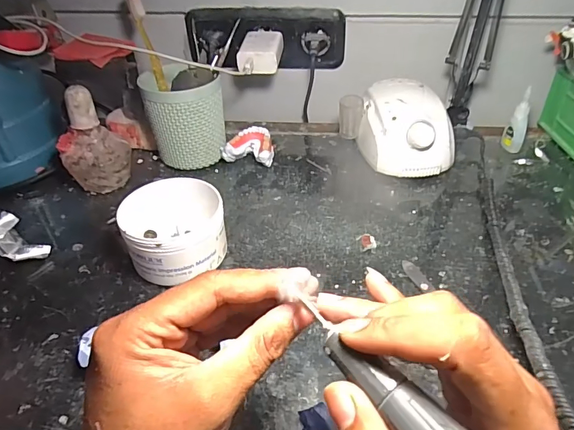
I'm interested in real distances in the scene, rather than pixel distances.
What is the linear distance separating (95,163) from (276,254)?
23.2cm

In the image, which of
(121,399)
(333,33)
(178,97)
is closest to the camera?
(121,399)

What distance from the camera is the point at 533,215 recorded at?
45.3cm

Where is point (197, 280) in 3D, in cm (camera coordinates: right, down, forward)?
(-4.1, 3.0, 19.3)

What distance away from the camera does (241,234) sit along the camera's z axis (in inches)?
17.45

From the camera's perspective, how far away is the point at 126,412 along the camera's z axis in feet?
0.569

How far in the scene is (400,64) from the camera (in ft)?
1.977

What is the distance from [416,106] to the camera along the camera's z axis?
1.630 ft

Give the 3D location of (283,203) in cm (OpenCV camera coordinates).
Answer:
(-0.4, -1.3, 48.2)

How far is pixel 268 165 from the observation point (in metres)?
0.532

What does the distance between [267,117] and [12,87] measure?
13.09 inches

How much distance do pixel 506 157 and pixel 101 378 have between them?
0.559m

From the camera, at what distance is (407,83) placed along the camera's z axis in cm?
55.3

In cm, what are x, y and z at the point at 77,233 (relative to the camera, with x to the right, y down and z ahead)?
(-22.3, 1.9, 45.5)

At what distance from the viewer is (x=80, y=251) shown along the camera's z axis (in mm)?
432

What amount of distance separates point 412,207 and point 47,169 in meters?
0.450

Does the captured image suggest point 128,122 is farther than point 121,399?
Yes

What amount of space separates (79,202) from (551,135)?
63.8cm

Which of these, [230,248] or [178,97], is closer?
[230,248]

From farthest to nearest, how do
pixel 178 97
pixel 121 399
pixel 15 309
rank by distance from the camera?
pixel 178 97 → pixel 15 309 → pixel 121 399

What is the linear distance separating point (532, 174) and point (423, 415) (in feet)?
1.533

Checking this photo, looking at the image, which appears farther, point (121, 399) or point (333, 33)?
point (333, 33)

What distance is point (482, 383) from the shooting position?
13.9 centimetres
